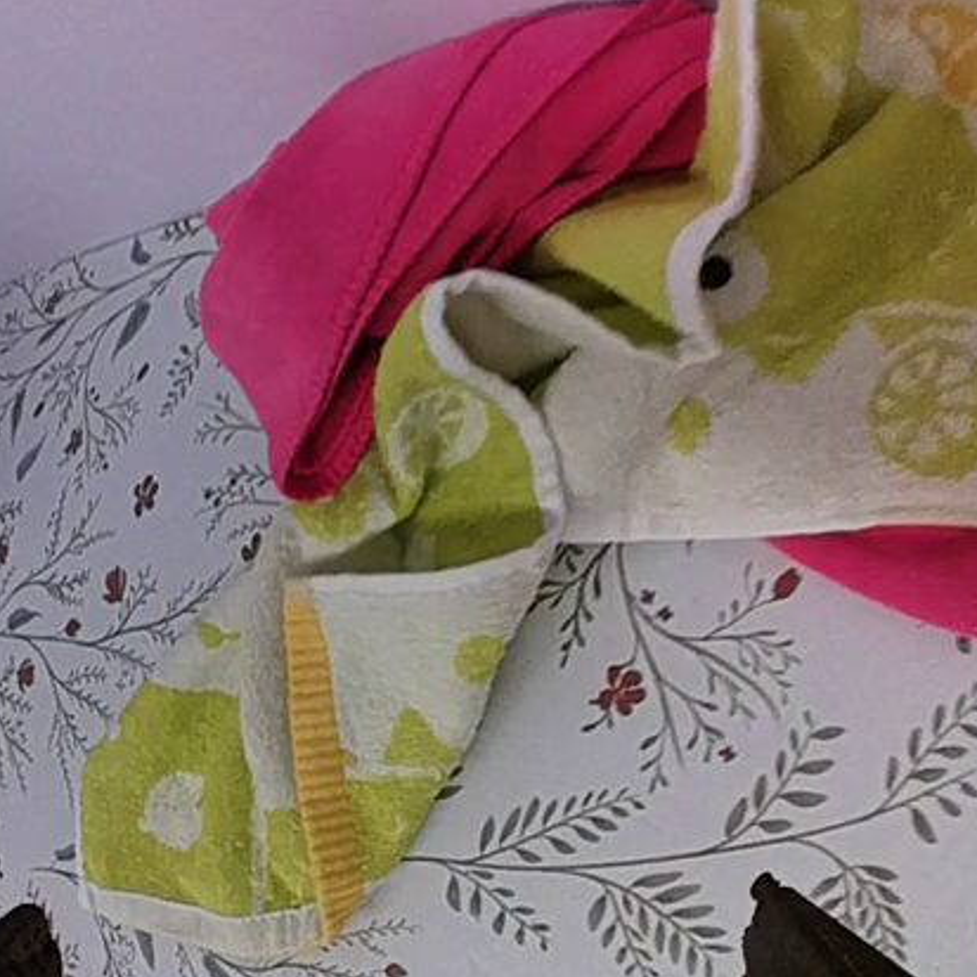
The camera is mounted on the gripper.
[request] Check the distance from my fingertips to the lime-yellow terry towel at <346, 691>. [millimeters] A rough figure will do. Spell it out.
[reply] one hundred twenty-nine millimetres
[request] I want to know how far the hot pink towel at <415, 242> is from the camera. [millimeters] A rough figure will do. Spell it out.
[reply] one hundred eighty-six millimetres
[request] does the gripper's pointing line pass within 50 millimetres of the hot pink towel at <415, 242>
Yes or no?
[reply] no
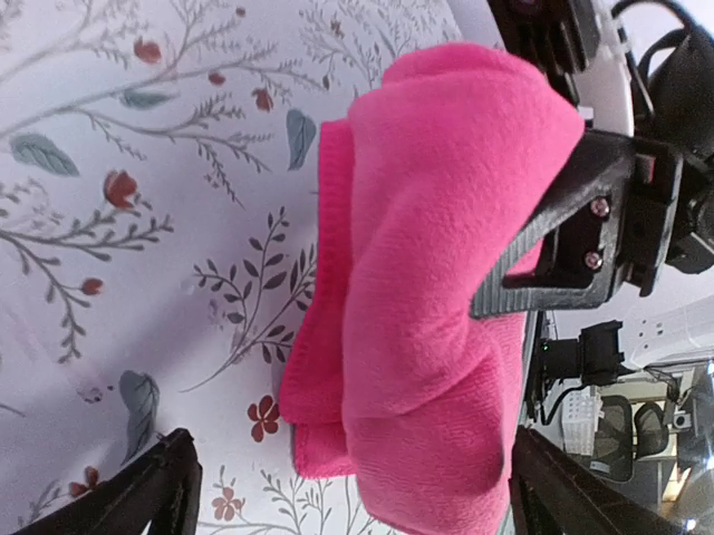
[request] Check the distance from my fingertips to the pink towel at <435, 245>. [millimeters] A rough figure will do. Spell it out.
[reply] fifty-nine millimetres
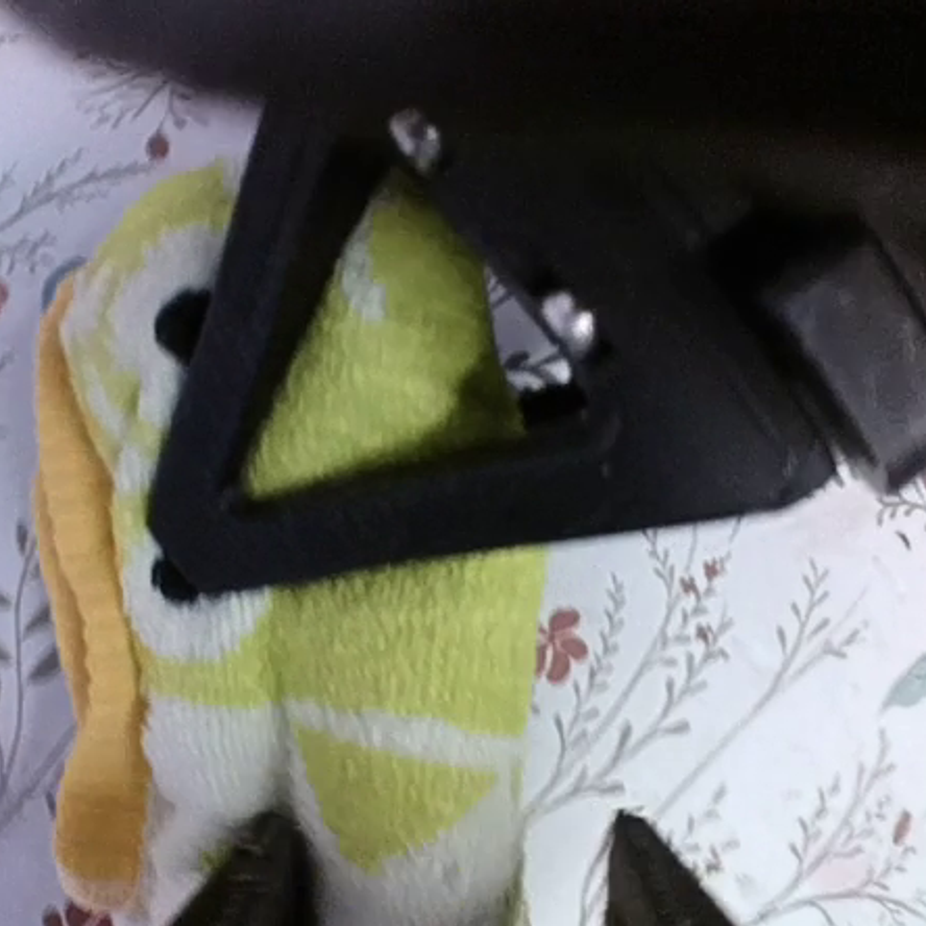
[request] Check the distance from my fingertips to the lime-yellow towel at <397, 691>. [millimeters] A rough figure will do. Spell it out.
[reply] thirty-four millimetres
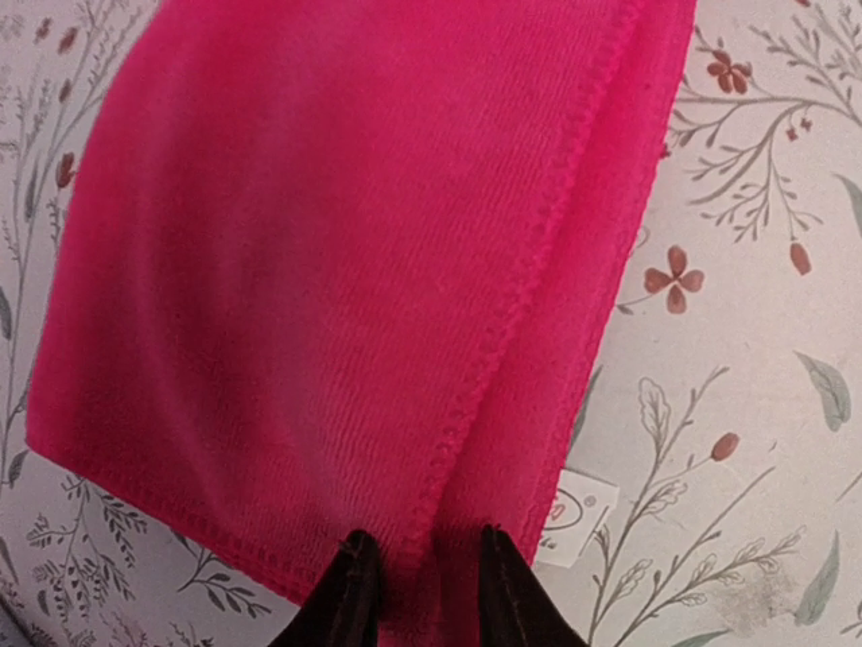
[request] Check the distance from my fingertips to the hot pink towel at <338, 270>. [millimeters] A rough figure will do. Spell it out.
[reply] sixty-three millimetres
